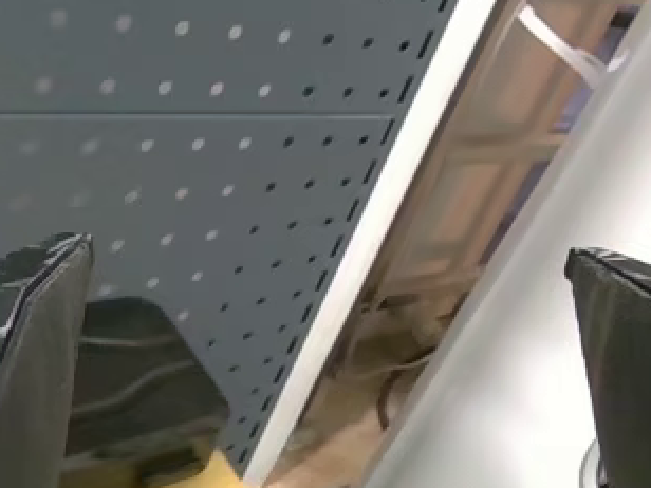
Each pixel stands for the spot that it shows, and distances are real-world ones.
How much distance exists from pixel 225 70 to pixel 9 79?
0.089m

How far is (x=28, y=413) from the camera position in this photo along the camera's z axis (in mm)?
93

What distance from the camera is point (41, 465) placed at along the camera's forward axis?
0.097m

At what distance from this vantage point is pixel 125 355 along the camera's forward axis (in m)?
0.340

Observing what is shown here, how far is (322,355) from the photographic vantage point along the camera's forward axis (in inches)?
19.78

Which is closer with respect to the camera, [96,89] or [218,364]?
[96,89]

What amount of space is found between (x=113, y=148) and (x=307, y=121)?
0.319 feet

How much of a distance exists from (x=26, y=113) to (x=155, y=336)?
0.118 m

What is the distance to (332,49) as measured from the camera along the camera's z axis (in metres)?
0.361

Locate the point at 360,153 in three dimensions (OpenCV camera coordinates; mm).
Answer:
(16, -45, 416)

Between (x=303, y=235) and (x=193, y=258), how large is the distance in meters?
0.066

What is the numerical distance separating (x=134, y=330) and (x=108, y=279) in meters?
0.024

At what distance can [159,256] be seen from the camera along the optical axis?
0.364 m

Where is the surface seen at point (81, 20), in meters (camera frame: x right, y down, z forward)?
(-0.082, -0.075, 0.275)

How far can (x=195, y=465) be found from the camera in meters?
0.342

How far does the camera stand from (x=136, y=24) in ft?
0.952

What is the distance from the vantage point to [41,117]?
0.939ft

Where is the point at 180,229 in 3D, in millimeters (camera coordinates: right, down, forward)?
(-64, -7, 362)

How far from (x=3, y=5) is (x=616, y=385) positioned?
0.718 ft
